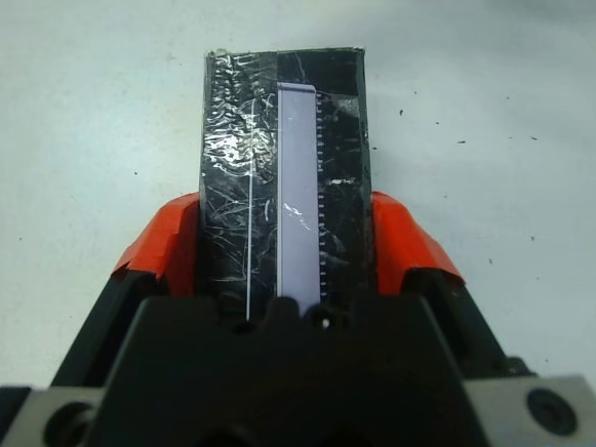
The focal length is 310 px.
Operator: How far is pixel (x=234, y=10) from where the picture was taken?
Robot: 18.4 centimeters
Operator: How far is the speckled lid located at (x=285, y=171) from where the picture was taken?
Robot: 11.1 centimeters
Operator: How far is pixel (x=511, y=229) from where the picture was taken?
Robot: 16.2 centimeters
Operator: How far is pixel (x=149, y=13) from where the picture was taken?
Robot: 17.8 centimeters
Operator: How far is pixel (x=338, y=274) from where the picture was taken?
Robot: 10.5 centimeters
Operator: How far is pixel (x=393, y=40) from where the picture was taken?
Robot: 18.6 centimeters
